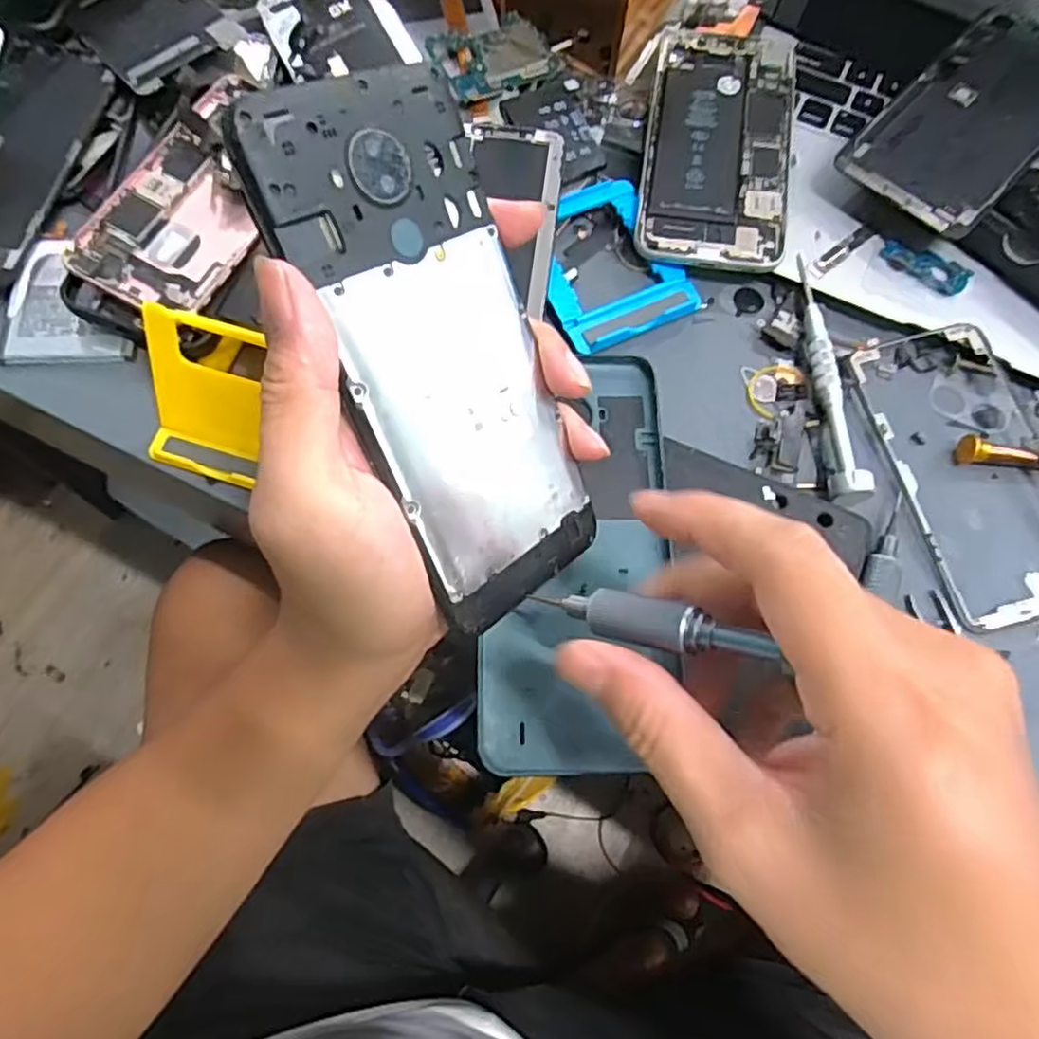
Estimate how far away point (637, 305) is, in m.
0.340
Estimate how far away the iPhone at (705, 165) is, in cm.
36.3
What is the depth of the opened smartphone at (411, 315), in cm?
22.4
